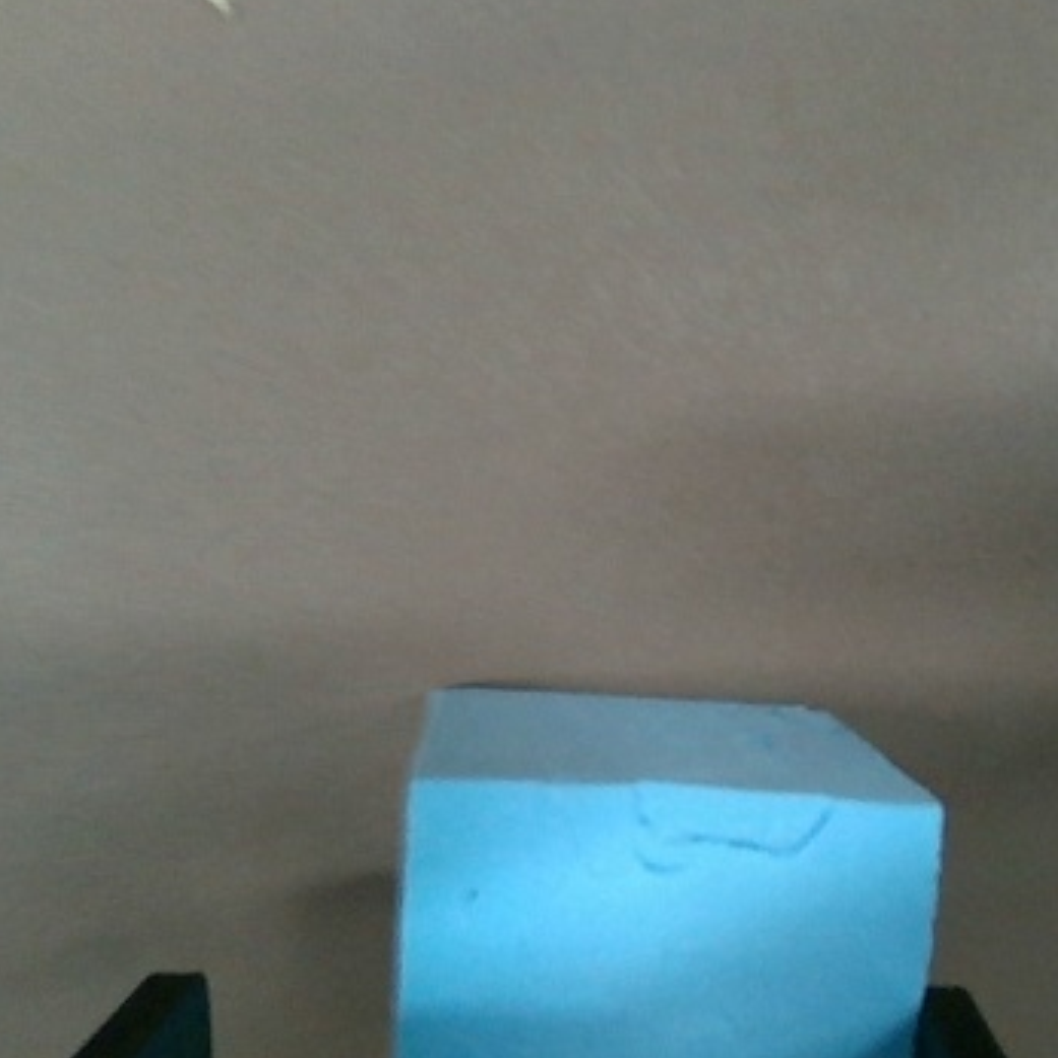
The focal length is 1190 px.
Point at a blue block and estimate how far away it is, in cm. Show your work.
Position in the image: (669, 900)
Edge pixels: (399, 984), (913, 1016)
Size in pixels = √((913 − 399)² + (1016 − 984)²) = 515 px
True size ≈ 6.0 cm
Depth = focal length × true size ÷ size in pixels = 1190 × 6.0 ÷ 515 = 13.9 cm
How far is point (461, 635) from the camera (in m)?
0.179
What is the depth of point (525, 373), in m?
0.175
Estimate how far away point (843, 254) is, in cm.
18.0
